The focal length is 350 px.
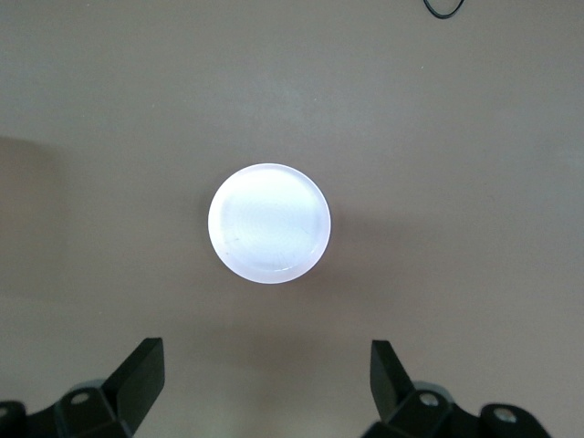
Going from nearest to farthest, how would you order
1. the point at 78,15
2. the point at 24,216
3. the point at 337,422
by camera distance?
1. the point at 78,15
2. the point at 24,216
3. the point at 337,422

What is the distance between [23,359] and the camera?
604mm

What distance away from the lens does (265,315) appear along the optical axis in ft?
1.90

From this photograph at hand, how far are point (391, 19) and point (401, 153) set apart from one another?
188mm

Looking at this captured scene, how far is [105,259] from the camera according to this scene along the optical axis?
0.57m

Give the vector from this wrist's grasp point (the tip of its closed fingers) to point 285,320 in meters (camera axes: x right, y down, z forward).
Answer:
(-0.004, 0.105, 0.417)

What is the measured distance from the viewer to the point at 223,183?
0.54 meters

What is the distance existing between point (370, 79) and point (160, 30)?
312 millimetres

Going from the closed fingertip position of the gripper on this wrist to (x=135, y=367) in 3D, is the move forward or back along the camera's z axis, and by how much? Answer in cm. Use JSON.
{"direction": "back", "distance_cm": 4.0}

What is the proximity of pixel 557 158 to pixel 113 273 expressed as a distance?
71.2cm

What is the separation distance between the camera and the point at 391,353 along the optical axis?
0.13 meters

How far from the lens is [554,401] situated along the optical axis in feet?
1.95

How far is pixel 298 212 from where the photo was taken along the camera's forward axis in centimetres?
54.2

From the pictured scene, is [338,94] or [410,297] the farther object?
[410,297]

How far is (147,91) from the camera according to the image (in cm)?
52.0

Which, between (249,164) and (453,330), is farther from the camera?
(453,330)

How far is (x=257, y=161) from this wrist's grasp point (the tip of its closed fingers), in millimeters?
402

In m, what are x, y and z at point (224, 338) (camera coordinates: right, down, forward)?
(-0.117, 0.198, 0.589)

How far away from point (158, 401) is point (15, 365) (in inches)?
9.95

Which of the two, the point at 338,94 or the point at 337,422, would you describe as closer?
the point at 338,94

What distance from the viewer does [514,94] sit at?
508 mm

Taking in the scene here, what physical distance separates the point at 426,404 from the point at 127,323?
592mm

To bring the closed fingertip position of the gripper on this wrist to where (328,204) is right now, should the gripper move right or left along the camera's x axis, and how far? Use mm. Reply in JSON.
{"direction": "right", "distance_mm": 63}

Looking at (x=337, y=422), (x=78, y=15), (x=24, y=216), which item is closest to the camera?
(x=78, y=15)

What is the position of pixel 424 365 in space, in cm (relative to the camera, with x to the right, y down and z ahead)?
(21.9, 24.3, 58.9)

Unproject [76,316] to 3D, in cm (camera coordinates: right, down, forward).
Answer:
(-36.6, 16.1, 58.7)

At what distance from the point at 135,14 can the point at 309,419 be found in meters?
0.70
